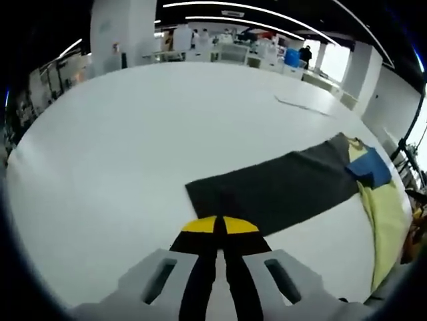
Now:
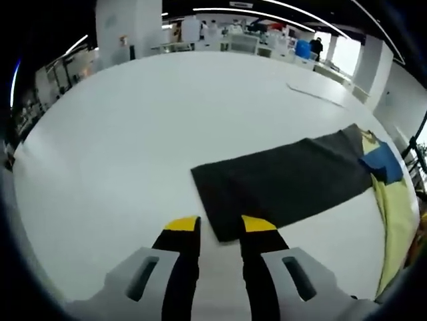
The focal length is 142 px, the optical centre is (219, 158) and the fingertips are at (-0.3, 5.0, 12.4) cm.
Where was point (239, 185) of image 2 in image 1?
[230, 199]
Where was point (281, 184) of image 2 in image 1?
[269, 196]
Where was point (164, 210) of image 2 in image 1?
[161, 222]
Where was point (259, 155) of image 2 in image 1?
[248, 170]
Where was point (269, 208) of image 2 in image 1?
[257, 218]
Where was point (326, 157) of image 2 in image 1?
[313, 168]
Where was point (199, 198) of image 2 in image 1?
[194, 212]
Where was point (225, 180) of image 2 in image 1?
[217, 194]
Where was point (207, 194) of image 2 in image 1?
[199, 208]
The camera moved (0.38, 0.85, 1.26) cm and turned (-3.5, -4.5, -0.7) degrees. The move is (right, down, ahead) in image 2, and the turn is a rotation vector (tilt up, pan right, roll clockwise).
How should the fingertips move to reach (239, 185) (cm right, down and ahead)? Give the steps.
Same point in image 1: (230, 199)
Lens distortion: small
With the camera's turn undone = (230, 199) rotated by (3.5, 4.5, 0.7) degrees = (241, 190)
Parallax in y = 190 − 185 = 5 px, too small to triangulate
Depth ≈ 15.3 cm
Right of the camera ≈ 2.3 cm
Down from the camera ≈ 3.0 cm
Offset = (right, down, depth) − fingertips = (2.3, 3.0, 15.3) − (-0.3, 5.0, 12.4) = (2.6, -2.0, 2.9) cm
Between the fingers? no
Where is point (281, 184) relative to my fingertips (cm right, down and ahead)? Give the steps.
Same point in image 1: (269, 196)
Lens distortion: small
With the camera's turn undone = (269, 196) rotated by (3.5, 4.5, 0.7) degrees = (281, 189)
Parallax in y = 189 − 184 = 5 px, too small to triangulate
Depth ≈ 15.3 cm
Right of the camera ≈ 7.2 cm
Down from the camera ≈ 3.0 cm
Offset = (right, down, depth) − fingertips = (7.2, 3.0, 15.3) − (-0.3, 5.0, 12.4) = (7.5, -2.0, 2.9) cm
Between the fingers? no
